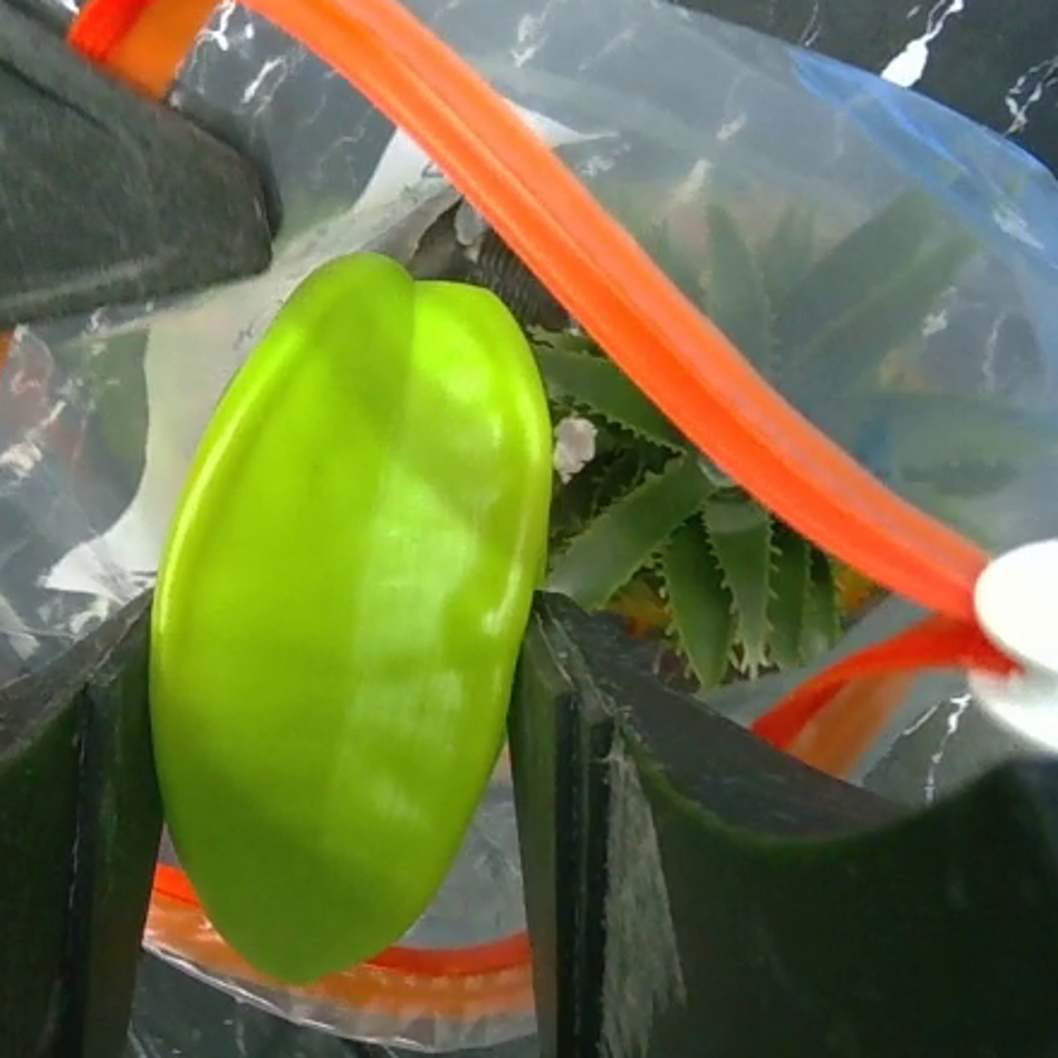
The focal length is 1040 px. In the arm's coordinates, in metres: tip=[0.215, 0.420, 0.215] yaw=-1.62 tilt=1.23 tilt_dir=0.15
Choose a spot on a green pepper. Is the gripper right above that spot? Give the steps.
Green pepper: at (358, 524)
Spot straight below the gripper: (349, 612)
Error right in the image ≈ 0.014 m
Error up in the image ≈ 0.006 m
Image right, in the arm's axes = (cos(yaw), sin(yaw)) = (cos(-1.62), sin(-1.62)) = (-0.049, -0.999)
Image up, in the arm's axes = (-sin(yaw), cos(yaw)) = (0.999, -0.049)
Move = error right × image right + error up × image up = 0.014 × (-0.049, -0.999) + 0.006 × (0.999, -0.049) = (0.005, -0.014) m
Target = tip + move = (0.215, 0.420) + (0.005, -0.014) = (0.220, 0.406) m
Length of the move = √(0.005² + (-0.014)²) = 0.015 m
Lined up (within 0.02 m)? 0.015 < 0.02, so yes
